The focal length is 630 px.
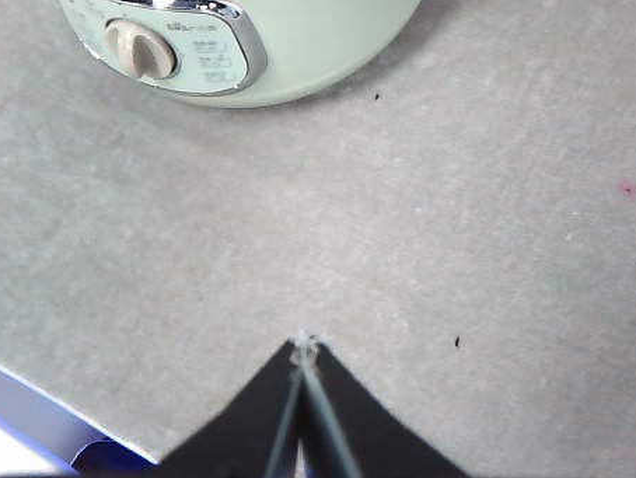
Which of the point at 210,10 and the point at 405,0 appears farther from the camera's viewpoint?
the point at 405,0

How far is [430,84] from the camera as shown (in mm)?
405

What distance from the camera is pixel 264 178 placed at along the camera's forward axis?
0.396 metres

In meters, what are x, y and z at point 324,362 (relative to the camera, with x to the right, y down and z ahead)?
(0.001, 0.023, 0.118)

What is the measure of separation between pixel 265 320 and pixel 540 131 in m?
0.200

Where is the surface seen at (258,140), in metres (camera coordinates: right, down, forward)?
(-0.039, -0.064, 0.407)

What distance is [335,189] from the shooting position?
0.387 meters

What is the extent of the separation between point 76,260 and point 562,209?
29.3 cm

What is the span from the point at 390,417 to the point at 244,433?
0.023m

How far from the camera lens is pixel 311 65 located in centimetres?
36.3

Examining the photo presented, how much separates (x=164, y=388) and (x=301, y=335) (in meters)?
0.083

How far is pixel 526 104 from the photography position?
1.280 ft

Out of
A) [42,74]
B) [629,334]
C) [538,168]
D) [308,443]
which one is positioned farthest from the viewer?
[42,74]

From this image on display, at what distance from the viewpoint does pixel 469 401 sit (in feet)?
1.093

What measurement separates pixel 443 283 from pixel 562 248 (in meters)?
0.068

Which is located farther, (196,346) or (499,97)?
(499,97)

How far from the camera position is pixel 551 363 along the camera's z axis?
334 mm

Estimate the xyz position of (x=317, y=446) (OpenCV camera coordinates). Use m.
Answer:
(0.000, 0.035, 0.106)

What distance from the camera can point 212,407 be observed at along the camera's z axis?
350 mm

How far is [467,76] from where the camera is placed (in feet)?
1.323

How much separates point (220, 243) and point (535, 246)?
0.184m

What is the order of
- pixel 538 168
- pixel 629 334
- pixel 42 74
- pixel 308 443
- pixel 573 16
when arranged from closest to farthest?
pixel 308 443 < pixel 629 334 < pixel 538 168 < pixel 573 16 < pixel 42 74
